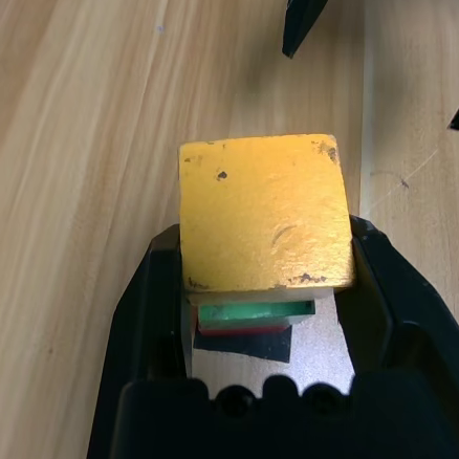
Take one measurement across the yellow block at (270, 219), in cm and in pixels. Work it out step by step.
Physical span ≈ 4.6 cm
Edge pixels: (180, 225), (348, 214)
Span in the image = sqrt((348 - 180)^2 + (225 - 214)^2) = 168 px
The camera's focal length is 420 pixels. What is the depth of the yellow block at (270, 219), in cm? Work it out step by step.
Distance from the camera = focal length * physical span / span in the image = 420 * 4.6 / 168 = 11.5 cm
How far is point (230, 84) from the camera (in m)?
0.266
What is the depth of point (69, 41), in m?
0.278
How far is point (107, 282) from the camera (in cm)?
22.3
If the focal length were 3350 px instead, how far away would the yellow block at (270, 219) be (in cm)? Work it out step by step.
Distance from the camera = focal length * physical span / span in the image = 3350 * 4.6 / 168 = 91.7 cm
